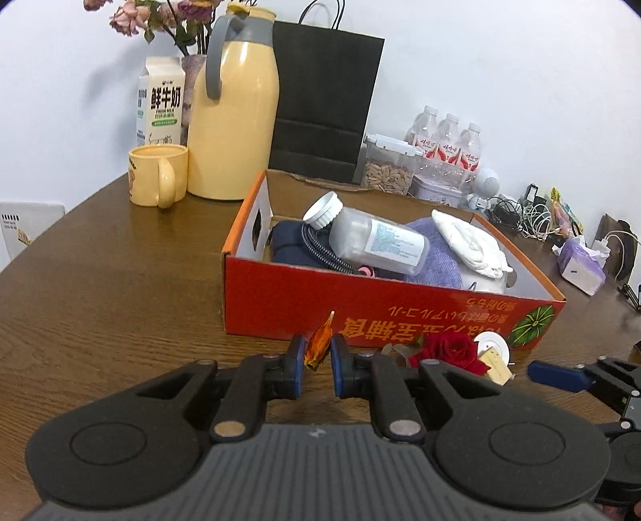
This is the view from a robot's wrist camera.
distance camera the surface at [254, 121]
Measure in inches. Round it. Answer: approx. 16 in
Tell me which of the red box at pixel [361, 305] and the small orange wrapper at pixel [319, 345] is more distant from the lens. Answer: the red box
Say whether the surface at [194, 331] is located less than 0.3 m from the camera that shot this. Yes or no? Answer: yes
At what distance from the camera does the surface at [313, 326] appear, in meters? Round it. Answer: approx. 0.22 m
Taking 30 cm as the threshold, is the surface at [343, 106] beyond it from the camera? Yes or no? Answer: yes
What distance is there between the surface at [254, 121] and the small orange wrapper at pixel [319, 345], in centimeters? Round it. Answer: approx. 37 cm
